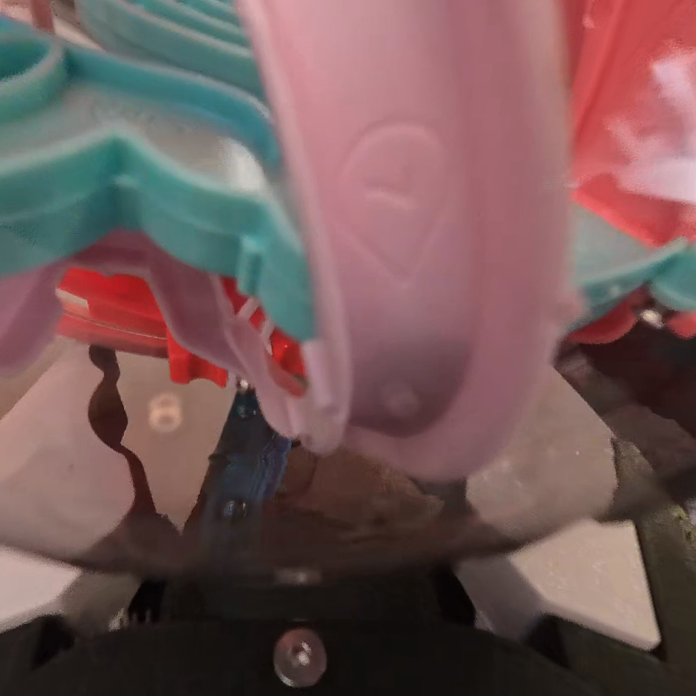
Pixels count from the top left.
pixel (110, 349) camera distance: 9 centimeters
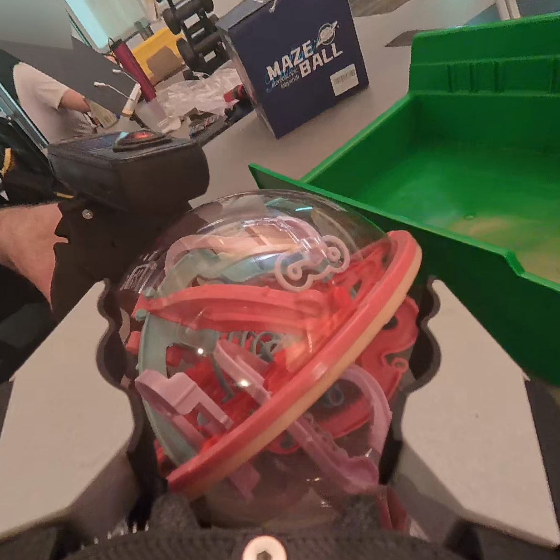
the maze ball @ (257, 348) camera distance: 12 centimeters
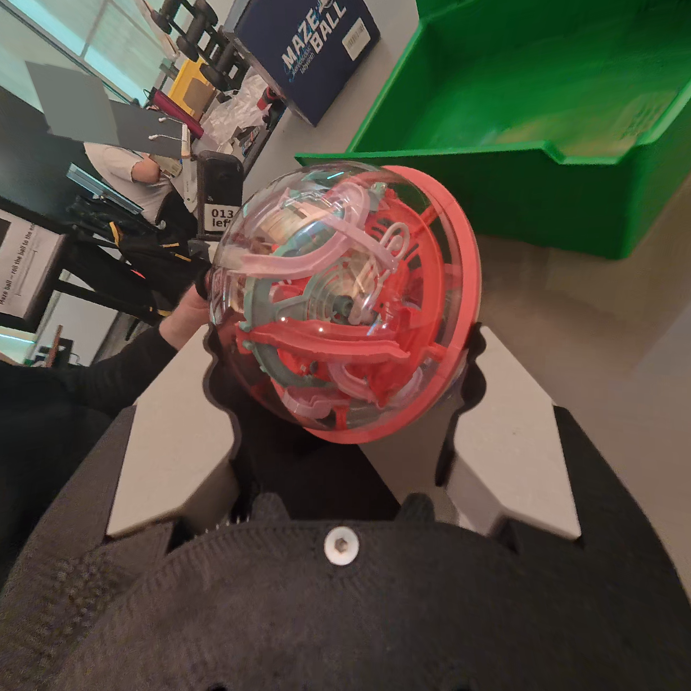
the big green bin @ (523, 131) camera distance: 25 centimeters
